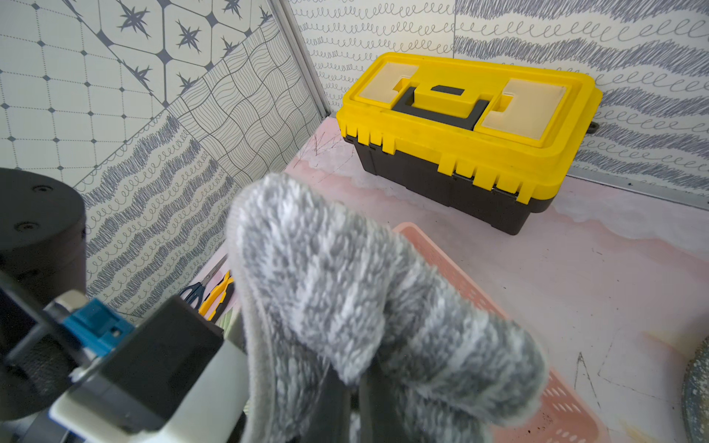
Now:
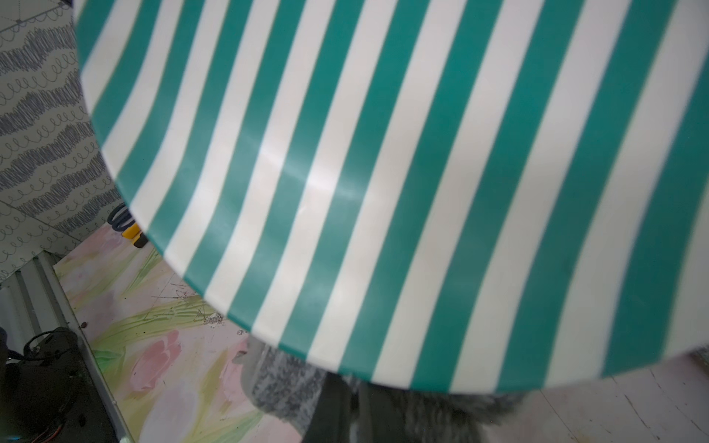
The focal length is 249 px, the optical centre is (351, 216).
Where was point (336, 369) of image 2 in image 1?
moved
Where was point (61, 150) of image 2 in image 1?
[131, 254]
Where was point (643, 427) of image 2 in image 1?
out of view
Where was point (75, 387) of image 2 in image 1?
out of view
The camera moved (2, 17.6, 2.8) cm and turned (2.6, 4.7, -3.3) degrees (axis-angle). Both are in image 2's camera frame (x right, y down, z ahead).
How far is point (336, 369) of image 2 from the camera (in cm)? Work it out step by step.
In image 1: it moved, so can't triangulate
Estimated depth ≈ 7.2 cm
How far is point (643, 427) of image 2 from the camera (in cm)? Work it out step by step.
In image 1: out of view, so can't triangulate
Estimated depth ≈ 20.5 cm
